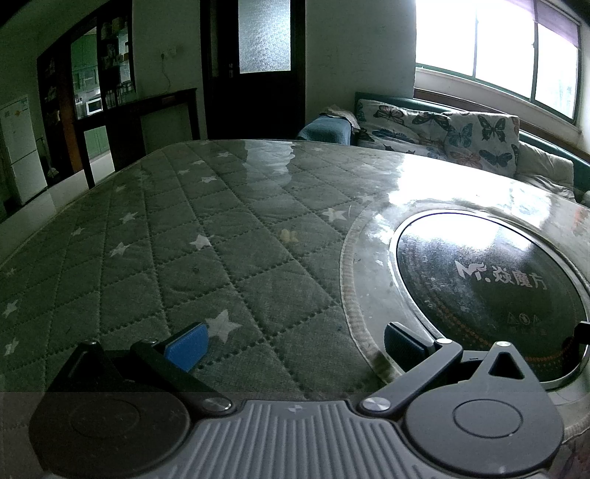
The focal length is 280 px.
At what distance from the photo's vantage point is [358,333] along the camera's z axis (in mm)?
154

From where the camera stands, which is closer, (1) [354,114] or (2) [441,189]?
(2) [441,189]

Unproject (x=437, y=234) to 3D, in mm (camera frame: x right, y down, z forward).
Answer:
(140, -24, 245)

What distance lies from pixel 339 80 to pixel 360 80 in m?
0.145

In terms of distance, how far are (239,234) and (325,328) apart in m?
0.121

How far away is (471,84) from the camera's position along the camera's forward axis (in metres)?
1.630

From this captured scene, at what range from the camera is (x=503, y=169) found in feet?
4.254

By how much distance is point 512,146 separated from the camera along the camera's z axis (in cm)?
123.4

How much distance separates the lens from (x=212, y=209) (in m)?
0.275

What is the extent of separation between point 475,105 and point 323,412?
7.700 feet

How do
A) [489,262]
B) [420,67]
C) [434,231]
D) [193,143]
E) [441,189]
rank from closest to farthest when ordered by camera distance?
[489,262]
[434,231]
[441,189]
[193,143]
[420,67]

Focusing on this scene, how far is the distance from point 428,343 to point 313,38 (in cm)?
198.8

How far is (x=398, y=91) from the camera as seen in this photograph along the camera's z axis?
1491 millimetres

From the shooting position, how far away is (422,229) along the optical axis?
251mm

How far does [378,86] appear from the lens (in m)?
1.507

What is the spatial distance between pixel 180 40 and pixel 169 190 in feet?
7.041

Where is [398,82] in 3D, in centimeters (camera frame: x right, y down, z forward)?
(68.3, -117.5, 145.4)

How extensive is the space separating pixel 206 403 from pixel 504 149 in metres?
1.943

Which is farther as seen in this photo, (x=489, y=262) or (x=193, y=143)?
(x=193, y=143)

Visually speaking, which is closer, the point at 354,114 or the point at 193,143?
the point at 193,143

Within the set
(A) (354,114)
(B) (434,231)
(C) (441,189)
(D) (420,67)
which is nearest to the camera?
(B) (434,231)

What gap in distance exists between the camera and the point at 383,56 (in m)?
1.371

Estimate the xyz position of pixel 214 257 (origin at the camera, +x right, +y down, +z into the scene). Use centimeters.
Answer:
(-6.5, 0.0, 21.0)
